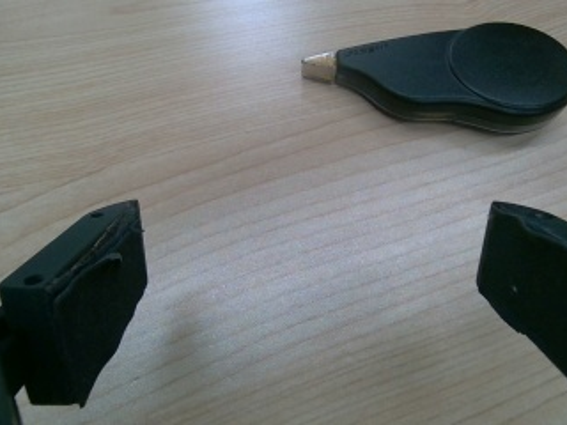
1. Guess how far the spot at pixel (484, 59) is from the lens.
149 mm
2. Depth estimate for the spot at pixel (562, 293), please.
73 mm
3. Of the two, the spot at pixel (280, 388) and the spot at pixel (108, 57), which one is farther back?
The spot at pixel (108, 57)
4. Is it the spot at pixel (77, 236) or the spot at pixel (250, 124) that's closer to the camera?
The spot at pixel (77, 236)
